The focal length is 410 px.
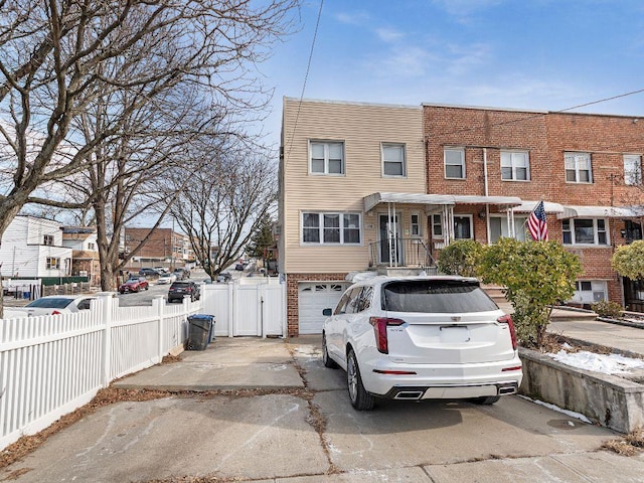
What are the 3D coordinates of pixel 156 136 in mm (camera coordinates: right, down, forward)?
(-2867, -1821, 7098)

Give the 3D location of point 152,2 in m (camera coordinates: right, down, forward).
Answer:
(-2.08, -2.93, 5.02)

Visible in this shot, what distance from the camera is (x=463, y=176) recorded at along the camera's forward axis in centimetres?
1628

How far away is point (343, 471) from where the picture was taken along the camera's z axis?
349 cm

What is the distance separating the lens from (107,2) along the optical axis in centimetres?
504

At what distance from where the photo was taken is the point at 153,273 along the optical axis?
66.3m

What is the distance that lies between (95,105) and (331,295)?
10.1 metres

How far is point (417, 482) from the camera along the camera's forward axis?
10.8 feet

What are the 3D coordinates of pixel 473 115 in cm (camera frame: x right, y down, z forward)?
(608, -507, 1644)

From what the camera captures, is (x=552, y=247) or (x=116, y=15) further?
(x=552, y=247)

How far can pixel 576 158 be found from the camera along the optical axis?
56.3 ft

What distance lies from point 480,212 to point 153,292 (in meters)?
36.3

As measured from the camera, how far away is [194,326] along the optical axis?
35.7 ft

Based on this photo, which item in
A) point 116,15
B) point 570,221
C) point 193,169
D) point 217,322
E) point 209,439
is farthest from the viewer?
point 570,221

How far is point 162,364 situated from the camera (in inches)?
329

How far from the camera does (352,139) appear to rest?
15.8m

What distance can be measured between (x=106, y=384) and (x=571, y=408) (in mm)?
6290

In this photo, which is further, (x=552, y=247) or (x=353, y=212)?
(x=353, y=212)

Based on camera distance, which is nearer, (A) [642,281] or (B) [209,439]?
(B) [209,439]

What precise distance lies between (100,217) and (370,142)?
9.82 meters

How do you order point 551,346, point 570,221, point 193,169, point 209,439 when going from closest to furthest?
point 209,439, point 551,346, point 193,169, point 570,221

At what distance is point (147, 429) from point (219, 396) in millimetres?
1424

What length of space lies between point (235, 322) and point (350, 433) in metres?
10.0
